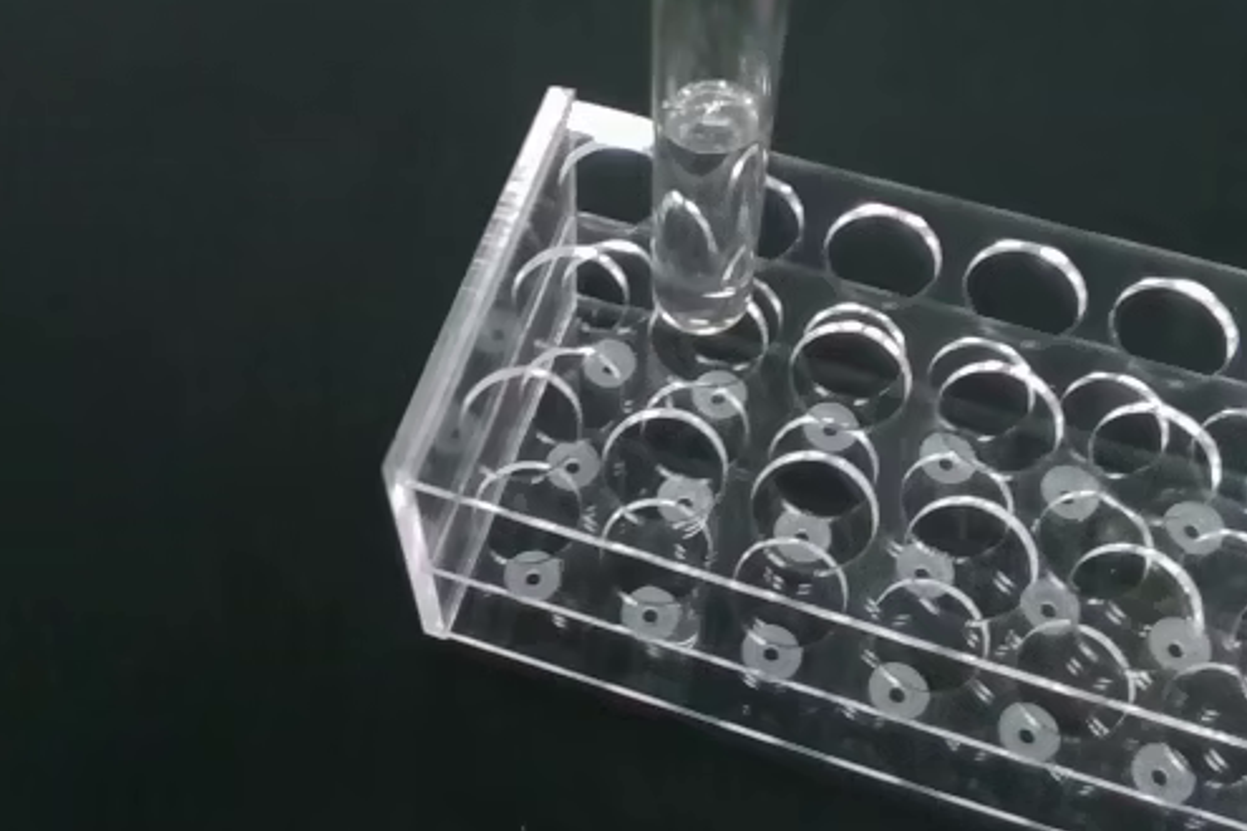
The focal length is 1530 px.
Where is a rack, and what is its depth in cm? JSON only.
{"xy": [888, 489], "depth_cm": 31.2}
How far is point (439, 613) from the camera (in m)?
0.288
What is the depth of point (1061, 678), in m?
0.292
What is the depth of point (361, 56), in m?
0.379
